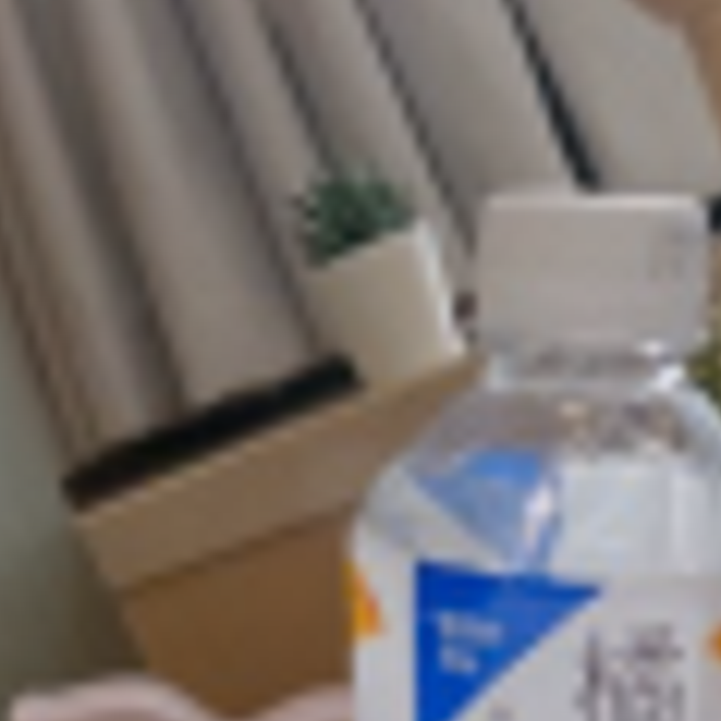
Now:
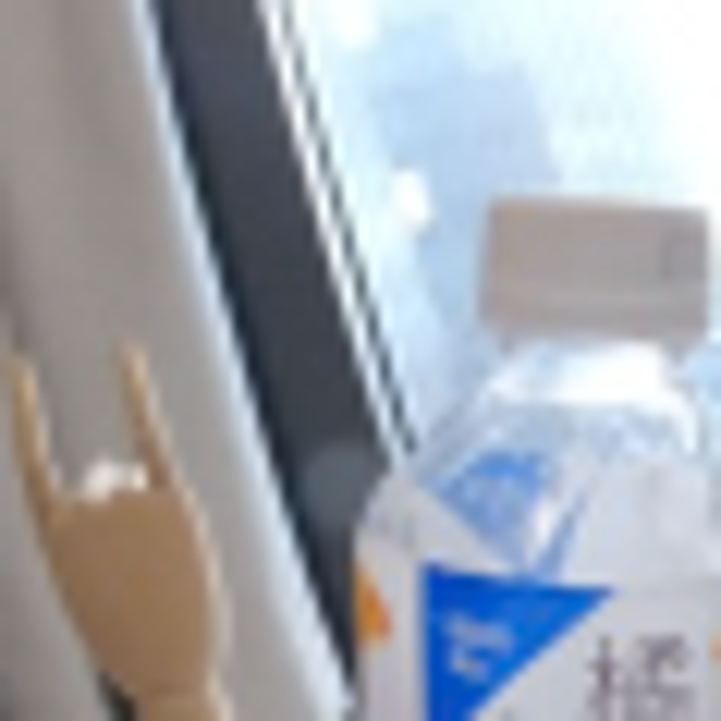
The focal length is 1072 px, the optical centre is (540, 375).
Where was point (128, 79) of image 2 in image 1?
out of view
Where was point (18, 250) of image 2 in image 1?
out of view
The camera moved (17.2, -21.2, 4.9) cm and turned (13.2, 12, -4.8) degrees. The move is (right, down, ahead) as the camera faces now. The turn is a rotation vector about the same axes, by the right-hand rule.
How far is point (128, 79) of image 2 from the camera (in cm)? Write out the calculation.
Match in image 1: out of view, so can't triangulate
Depth by eye ~ 77.9 cm
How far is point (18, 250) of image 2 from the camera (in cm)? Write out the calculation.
Match in image 1: out of view, so can't triangulate
Depth by eye ~ 72.4 cm
